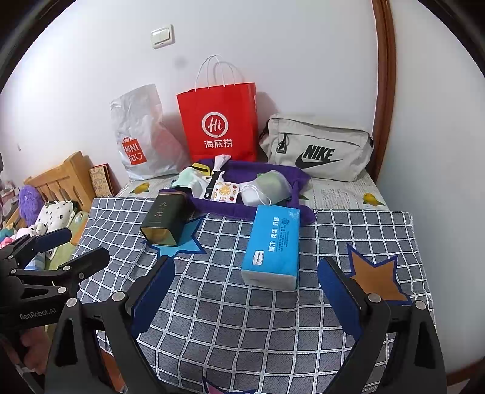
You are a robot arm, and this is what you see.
Operator: is the purple cloth @ (238, 171) farther from the camera than the blue tissue pack or closer? one word please
Return JSON.
Robot: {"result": "farther"}
Operator: Is the purple cloth @ (238, 171) down or up from the blue tissue pack as it appears in the image? Return JSON.
Robot: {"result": "up"}
Operator: Is a finger opening of 20cm wide enough for the blue tissue pack? Return JSON.
Robot: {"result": true}
